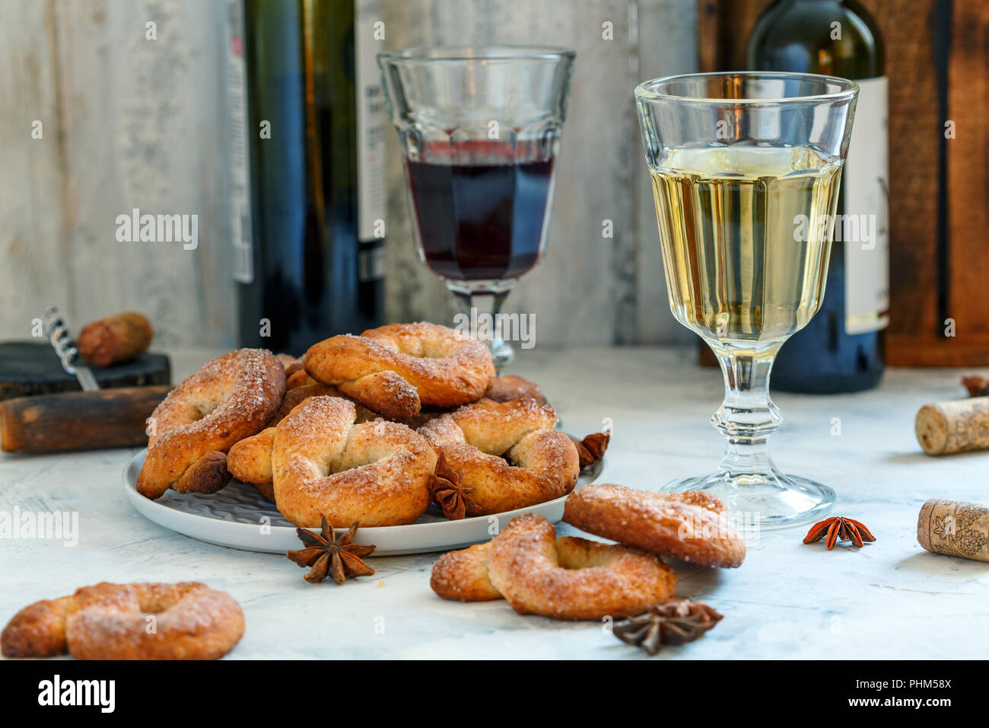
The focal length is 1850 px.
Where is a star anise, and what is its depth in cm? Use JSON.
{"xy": [668, 625], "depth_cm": 56.8}
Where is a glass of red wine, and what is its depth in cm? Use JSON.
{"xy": [478, 164], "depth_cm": 79.6}
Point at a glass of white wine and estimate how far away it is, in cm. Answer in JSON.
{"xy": [745, 247], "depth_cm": 65.9}
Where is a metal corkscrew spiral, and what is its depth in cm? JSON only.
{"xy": [66, 349], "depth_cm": 84.5}
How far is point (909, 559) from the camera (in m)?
0.634
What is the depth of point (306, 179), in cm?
88.0
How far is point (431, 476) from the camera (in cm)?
63.9
